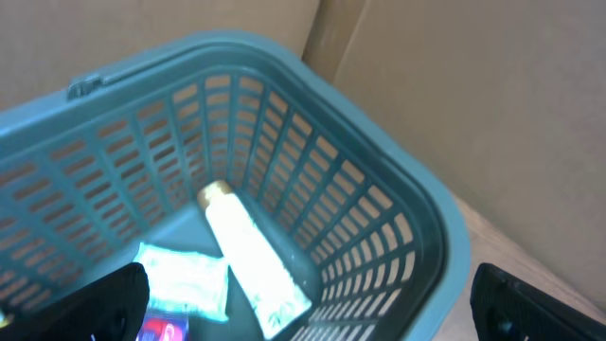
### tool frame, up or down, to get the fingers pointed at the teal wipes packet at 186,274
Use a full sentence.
In the gripper's frame, the vertical direction toward the teal wipes packet at 186,274 is down.

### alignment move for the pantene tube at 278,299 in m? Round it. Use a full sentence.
Lining the jaws up with the pantene tube at 278,299 requires a translation of 0.03 meters left and 0.25 meters down.

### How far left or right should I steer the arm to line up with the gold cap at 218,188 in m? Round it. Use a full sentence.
The side-to-side move that centers the gripper on the gold cap at 218,188 is 0.12 meters left.

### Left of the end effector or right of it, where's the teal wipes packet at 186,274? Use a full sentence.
Measured against the claw, the teal wipes packet at 186,274 lies left.

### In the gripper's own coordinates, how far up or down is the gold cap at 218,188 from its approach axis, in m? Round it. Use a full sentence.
The up/down offset of the gold cap at 218,188 from the tool axis, in the end effector's frame, is 0.14 meters down.

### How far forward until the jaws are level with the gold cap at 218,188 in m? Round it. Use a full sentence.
The along-axis distance from the fingertips to the gold cap at 218,188 works out to 0.31 meters.

